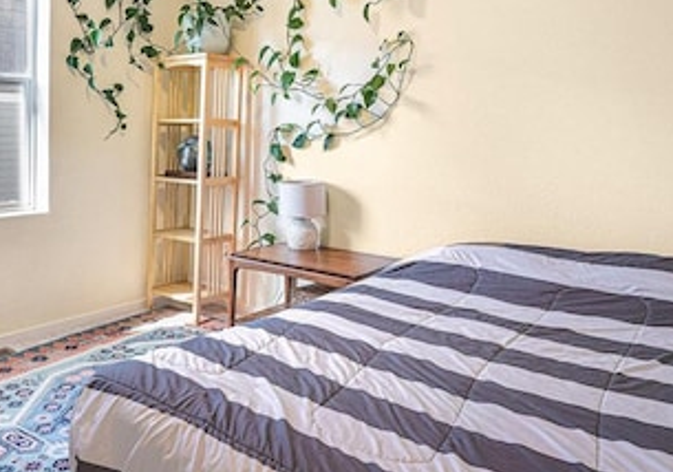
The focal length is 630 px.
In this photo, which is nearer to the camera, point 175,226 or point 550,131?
point 550,131

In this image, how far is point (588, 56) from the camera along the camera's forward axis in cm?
278

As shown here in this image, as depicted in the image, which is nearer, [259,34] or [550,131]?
[550,131]

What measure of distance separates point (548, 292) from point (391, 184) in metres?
1.05

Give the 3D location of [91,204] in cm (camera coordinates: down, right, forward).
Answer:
(-18, -143, 350)

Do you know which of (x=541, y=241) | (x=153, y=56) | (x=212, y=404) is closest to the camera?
(x=212, y=404)

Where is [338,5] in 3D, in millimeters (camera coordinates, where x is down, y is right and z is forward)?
(-1245, 4, 3344)

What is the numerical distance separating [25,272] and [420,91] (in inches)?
88.5

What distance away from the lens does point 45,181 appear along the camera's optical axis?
3229 mm

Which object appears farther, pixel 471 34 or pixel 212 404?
pixel 471 34

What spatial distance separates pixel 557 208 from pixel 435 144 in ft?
1.99

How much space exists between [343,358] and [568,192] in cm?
155

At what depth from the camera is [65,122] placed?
326 centimetres

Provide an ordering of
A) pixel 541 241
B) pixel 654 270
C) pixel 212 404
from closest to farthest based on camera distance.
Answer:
pixel 212 404 < pixel 654 270 < pixel 541 241

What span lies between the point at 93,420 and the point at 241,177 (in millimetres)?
2502

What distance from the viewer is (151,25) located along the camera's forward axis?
11.9 ft

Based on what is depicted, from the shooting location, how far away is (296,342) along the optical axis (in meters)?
1.85

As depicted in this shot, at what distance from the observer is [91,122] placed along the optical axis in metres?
3.41

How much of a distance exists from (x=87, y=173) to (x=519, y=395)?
106 inches

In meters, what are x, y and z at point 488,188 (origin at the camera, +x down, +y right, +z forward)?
(-0.23, 0.67, 3.05)

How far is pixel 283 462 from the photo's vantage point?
49.9 inches

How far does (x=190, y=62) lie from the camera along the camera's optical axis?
3528 millimetres

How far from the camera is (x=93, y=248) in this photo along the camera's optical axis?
3.55 metres
